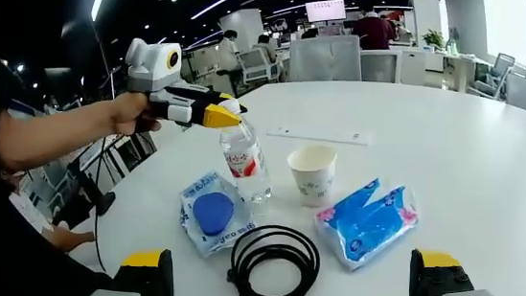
The bottle is where the blue packet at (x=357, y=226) has to end up. Which way does it move, left or right?
Left.
width of the bottle less than 130 millimetres?
Yes.
How must the paper cup at (x=312, y=163) translate in the camera frame (left/right, up/down, forward/back) to arrive where the bottle at (x=240, y=145) is?
Left 104 millimetres / up 25 millimetres / back 49 millimetres.
if the fingers only open to 40 millimetres, is the paper cup narrow enough for them?
No.
In this photo, which way must the bottle travel vertically to reach the blue packet: up or down?
Down.
